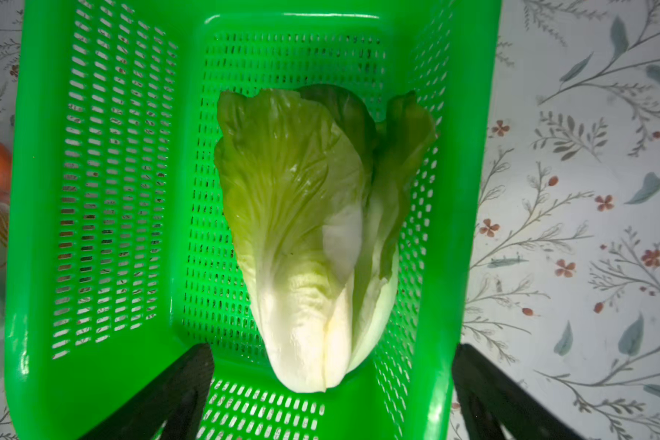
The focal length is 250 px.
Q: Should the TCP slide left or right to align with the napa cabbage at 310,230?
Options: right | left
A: left
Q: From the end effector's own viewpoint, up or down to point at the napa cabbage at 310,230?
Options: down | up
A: up
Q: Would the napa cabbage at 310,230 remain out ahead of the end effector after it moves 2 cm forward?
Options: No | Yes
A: Yes
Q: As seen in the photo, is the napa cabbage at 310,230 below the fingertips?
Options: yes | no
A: no
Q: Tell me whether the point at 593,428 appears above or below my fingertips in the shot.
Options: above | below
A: below
